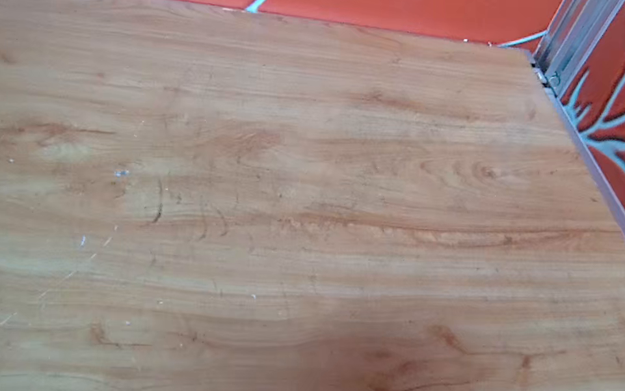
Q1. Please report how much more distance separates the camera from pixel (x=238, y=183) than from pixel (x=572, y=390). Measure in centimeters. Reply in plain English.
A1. About 5.5 centimeters.

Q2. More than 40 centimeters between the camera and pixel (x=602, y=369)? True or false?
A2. False

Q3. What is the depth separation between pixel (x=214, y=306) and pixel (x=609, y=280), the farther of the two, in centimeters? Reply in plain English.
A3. 4.2 centimeters more distance.

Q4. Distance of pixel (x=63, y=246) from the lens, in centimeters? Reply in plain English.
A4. It's roughly 21.8 centimeters from the lens.

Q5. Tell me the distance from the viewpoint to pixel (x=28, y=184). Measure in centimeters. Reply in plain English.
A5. Approximately 23.7 centimeters.

